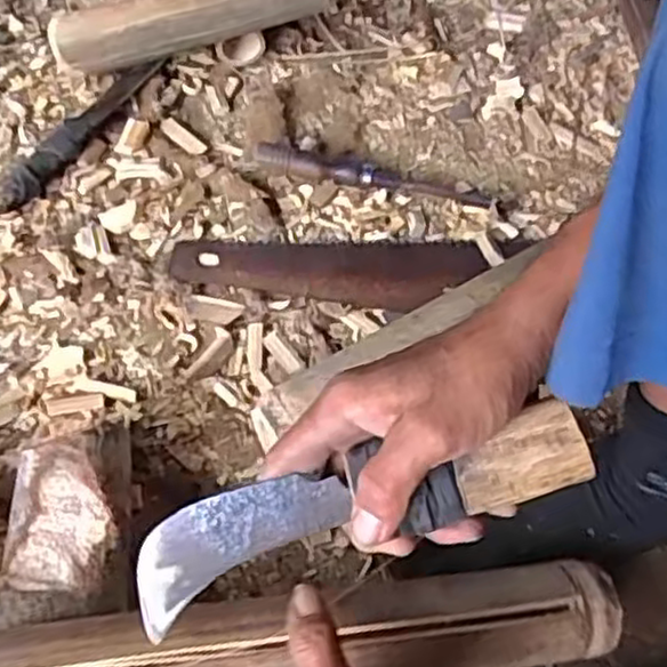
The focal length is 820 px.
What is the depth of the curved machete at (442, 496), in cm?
41.0
